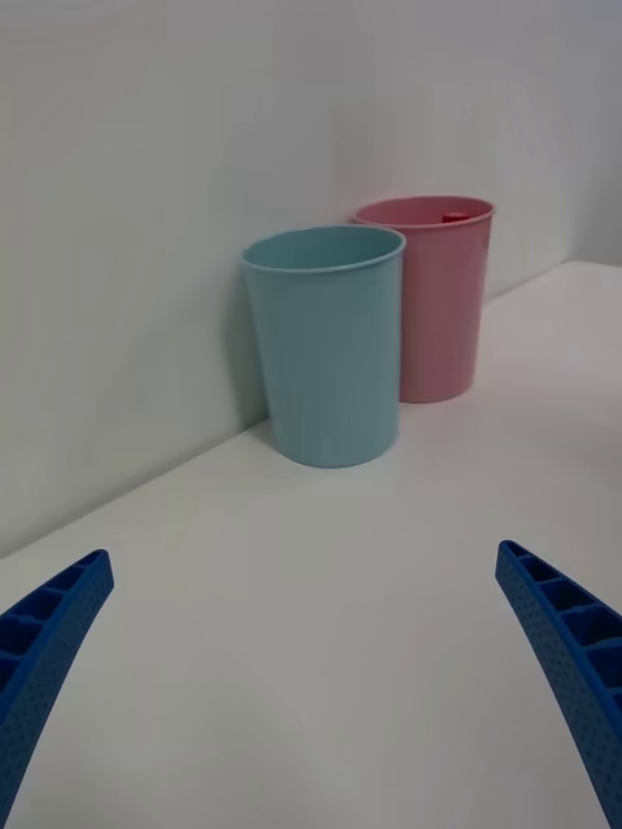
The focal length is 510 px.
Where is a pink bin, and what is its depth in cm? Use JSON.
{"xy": [446, 254], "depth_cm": 54.4}
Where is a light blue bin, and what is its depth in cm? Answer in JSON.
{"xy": [327, 324], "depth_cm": 46.6}
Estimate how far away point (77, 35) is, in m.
0.39
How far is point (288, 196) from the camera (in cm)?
56.1
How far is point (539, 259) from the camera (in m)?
0.97
